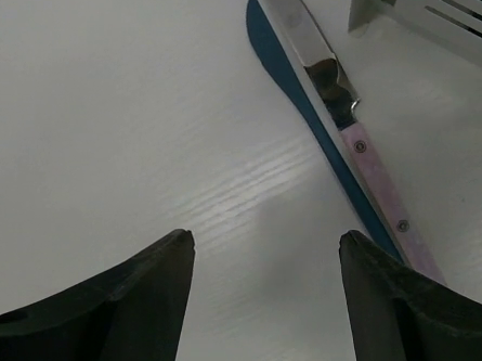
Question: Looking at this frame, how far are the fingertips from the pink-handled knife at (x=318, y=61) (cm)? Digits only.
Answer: 11.5

